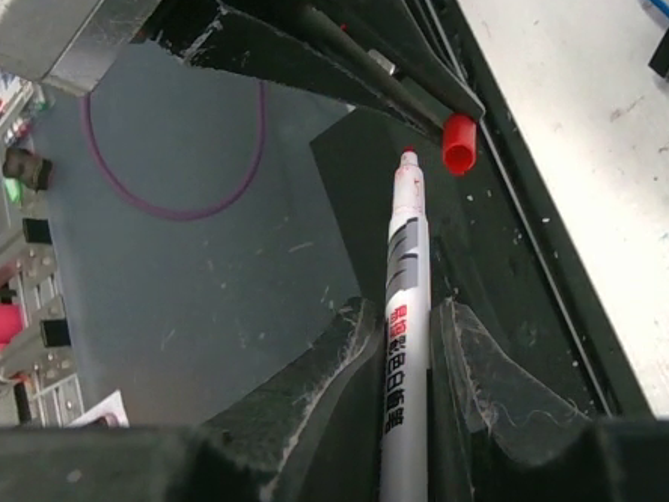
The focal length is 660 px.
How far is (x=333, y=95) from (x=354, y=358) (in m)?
0.138

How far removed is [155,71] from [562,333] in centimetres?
48.1

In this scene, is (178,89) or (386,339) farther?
(178,89)

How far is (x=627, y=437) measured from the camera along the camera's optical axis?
1.20 inches

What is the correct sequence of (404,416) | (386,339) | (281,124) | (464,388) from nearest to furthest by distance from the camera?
1. (464,388)
2. (404,416)
3. (386,339)
4. (281,124)

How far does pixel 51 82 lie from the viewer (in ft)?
0.444

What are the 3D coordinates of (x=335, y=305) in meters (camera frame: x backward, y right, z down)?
(-0.509, 0.002, 0.041)

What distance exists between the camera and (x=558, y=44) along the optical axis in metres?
0.405

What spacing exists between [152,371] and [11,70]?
1.794 ft

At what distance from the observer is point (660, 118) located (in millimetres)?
362

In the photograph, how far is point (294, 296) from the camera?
537 mm

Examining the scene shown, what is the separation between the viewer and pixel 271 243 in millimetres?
555

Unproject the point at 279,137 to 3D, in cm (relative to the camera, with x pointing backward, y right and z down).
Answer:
(-55.7, -4.4, -9.5)

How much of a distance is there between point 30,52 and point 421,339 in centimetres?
9.2

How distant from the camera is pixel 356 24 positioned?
8.04 inches

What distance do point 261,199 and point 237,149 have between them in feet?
0.183

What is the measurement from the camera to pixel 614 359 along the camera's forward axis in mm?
374

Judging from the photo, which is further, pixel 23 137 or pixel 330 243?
pixel 23 137

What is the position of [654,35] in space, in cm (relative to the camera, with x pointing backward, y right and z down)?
(-36.6, 19.1, -12.9)

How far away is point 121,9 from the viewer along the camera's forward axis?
0.129 metres

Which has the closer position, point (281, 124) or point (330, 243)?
point (330, 243)

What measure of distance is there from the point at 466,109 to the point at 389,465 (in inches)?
6.52

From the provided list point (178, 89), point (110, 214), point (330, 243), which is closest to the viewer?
point (330, 243)
